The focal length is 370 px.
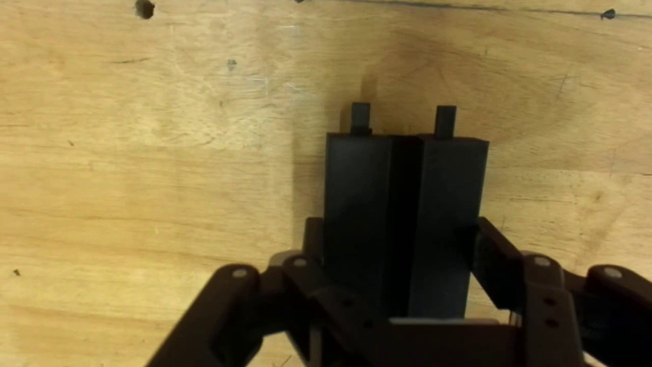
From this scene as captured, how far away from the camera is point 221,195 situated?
21.1cm

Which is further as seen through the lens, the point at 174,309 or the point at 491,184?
the point at 174,309

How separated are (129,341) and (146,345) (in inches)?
0.47

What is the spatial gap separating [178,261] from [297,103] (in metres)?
0.119

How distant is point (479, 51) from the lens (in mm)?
183

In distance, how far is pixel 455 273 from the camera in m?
0.160

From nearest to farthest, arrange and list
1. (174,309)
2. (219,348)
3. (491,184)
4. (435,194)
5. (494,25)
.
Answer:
(219,348) → (435,194) → (494,25) → (491,184) → (174,309)

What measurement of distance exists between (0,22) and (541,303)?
265 mm

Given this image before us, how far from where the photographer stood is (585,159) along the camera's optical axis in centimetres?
19.6

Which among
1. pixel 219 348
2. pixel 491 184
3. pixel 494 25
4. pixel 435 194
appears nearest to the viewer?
pixel 219 348

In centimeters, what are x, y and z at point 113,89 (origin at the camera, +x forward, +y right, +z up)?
(19.7, -11.3, 5.1)

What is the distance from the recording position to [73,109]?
0.201 m

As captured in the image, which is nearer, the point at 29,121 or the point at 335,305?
the point at 335,305

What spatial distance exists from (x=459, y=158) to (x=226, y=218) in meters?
0.132

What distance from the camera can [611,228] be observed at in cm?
20.7

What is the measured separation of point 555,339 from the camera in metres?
0.081

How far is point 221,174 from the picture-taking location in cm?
20.8

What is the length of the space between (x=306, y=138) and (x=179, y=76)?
0.073 meters

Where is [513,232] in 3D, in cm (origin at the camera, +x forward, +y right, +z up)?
(21.0, 10.4, -2.6)

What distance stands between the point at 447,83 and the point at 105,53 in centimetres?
17.5

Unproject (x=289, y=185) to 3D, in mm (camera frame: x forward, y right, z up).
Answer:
(208, -21, 0)

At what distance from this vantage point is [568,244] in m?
0.211
